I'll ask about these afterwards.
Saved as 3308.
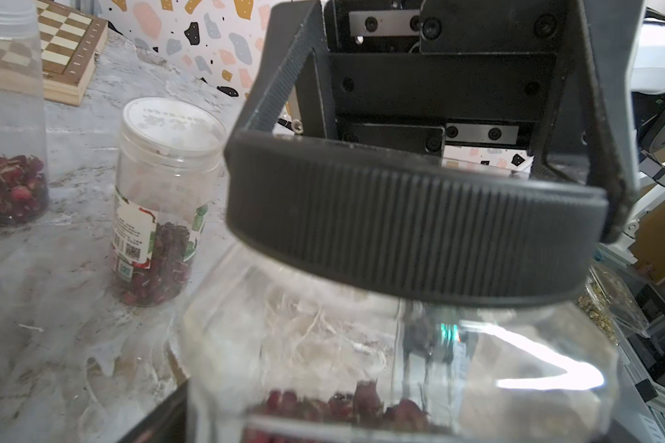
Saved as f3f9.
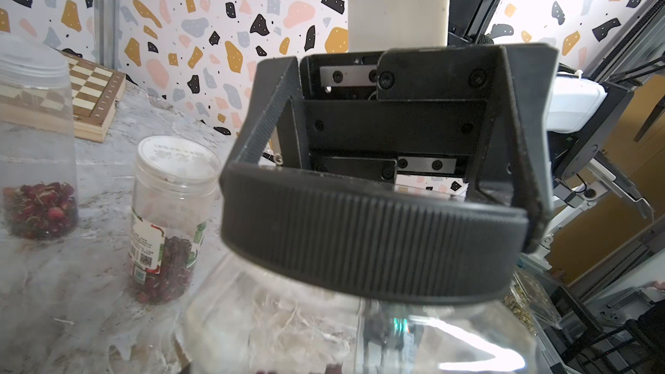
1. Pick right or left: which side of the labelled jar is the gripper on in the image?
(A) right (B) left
(A)
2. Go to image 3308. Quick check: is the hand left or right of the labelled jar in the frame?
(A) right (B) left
(A)
